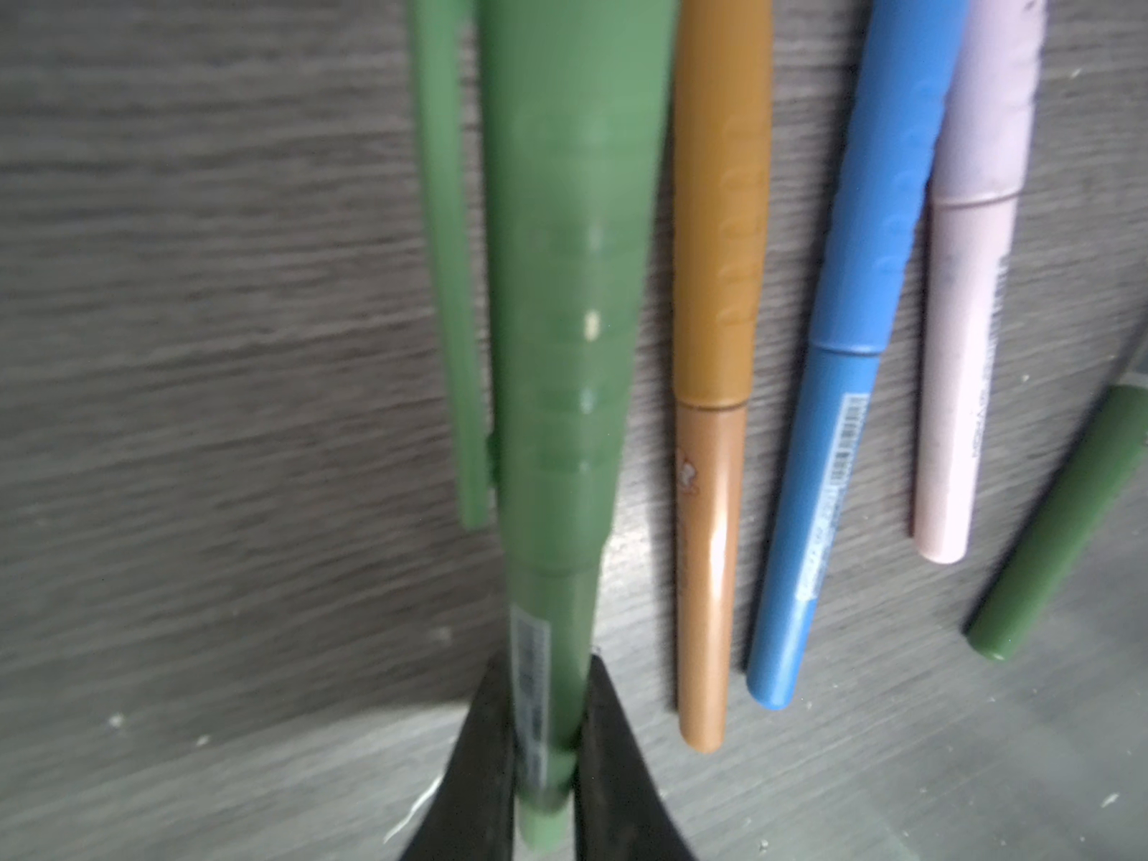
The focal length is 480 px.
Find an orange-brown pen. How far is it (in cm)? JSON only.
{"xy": [721, 100], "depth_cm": 6.8}
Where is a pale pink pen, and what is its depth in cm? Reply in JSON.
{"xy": [989, 109], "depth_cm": 8.3}
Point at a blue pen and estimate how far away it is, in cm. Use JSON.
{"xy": [803, 533], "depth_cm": 10.0}
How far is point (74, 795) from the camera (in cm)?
7.6
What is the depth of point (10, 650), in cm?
6.7
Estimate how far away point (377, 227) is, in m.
0.07
